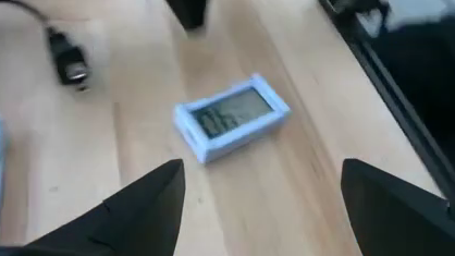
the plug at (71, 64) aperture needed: 1.7 cm.
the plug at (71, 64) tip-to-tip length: 3.7 cm.
